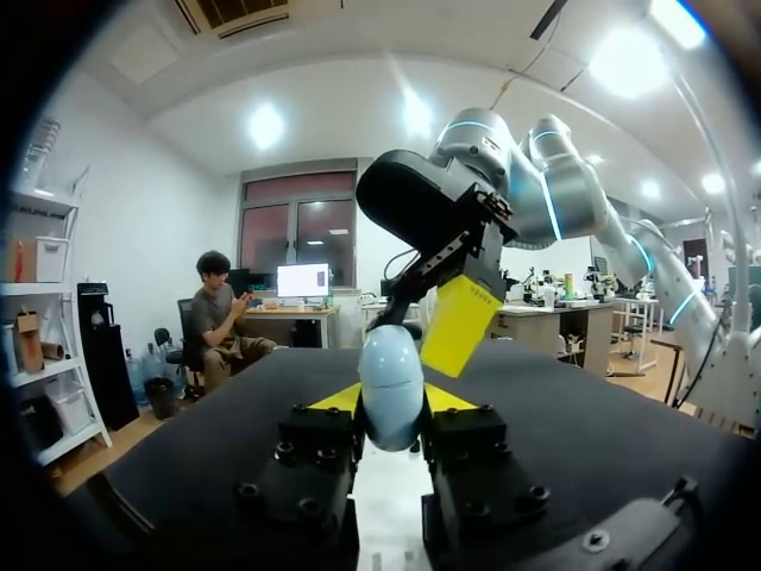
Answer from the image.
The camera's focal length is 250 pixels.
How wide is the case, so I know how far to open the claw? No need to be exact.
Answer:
26 mm.
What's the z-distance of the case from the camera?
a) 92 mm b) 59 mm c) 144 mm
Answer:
a
